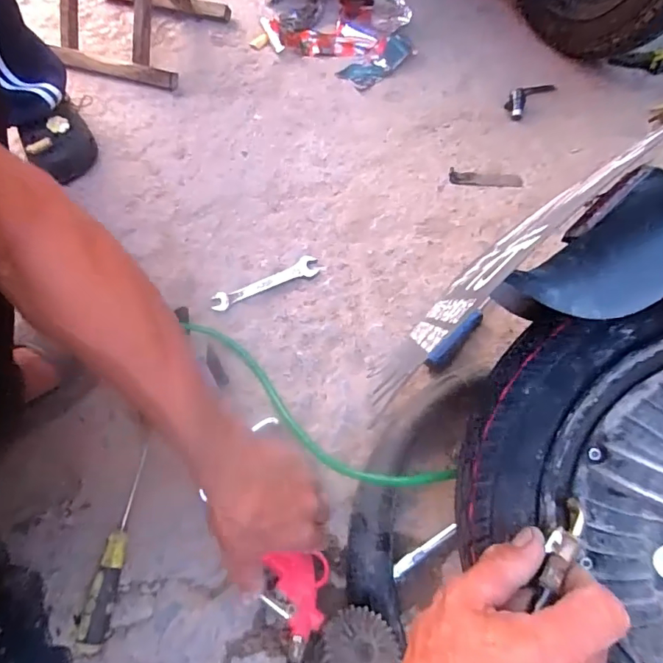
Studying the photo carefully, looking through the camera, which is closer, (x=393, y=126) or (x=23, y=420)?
(x=23, y=420)

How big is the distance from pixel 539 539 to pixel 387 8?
100.0cm

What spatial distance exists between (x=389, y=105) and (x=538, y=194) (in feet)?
0.974

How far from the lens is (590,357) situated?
31.3 centimetres

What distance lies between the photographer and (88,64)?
0.841 m

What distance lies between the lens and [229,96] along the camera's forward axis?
0.825 metres

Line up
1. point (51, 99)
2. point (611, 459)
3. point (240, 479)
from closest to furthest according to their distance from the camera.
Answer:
point (611, 459) < point (240, 479) < point (51, 99)

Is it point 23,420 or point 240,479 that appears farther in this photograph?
point 23,420

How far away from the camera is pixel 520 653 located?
240mm

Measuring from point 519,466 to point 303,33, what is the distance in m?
0.900

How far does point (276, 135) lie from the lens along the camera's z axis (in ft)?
2.532

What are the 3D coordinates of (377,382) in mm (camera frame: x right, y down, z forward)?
(54, 60, 568)

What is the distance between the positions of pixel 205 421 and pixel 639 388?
29.4cm

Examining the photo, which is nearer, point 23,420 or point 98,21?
point 23,420

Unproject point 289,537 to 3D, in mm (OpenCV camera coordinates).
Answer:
(-35, 167, 384)

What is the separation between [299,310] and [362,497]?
248mm

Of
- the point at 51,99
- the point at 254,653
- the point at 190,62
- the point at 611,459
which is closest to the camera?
the point at 611,459

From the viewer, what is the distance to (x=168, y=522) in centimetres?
50.5

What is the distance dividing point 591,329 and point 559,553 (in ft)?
0.456

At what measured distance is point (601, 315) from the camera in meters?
0.273

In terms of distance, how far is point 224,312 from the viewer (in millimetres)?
614

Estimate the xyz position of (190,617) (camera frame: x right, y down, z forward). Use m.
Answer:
(-0.140, 0.281, 0.463)

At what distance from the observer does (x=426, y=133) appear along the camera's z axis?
76.8cm
